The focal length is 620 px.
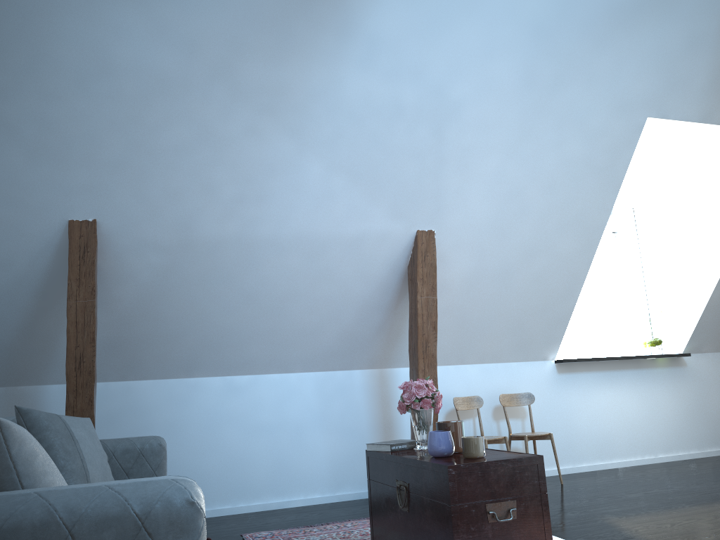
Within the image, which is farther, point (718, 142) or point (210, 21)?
point (718, 142)

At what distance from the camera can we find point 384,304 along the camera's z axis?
4.61 m

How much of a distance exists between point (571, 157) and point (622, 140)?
42cm

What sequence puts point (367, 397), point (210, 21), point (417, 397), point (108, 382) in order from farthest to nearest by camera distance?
point (367, 397), point (108, 382), point (210, 21), point (417, 397)

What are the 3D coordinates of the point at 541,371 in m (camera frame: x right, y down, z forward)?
(1.57, 0.88, 5.38)

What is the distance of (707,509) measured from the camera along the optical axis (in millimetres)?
3577

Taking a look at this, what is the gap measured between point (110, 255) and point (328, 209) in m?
1.38

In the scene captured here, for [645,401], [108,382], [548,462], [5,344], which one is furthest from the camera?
[645,401]

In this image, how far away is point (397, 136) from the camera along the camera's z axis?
3977mm

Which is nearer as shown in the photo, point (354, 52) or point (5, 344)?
point (354, 52)

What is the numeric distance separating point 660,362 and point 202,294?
4264mm

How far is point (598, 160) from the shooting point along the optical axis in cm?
453

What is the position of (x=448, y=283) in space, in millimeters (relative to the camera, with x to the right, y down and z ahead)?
(668, 98, 4682)

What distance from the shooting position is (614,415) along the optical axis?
5.54 metres

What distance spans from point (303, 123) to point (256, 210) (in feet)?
2.05

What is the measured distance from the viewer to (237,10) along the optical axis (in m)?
3.35

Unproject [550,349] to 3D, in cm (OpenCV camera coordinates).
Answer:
(164, 68, 536)

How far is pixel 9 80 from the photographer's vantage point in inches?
126

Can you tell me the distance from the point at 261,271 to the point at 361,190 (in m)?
0.85

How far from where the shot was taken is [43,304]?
12.6 ft

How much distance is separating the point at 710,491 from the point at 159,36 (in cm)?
438

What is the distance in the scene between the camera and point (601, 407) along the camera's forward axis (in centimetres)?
551

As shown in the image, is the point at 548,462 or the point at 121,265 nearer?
the point at 121,265
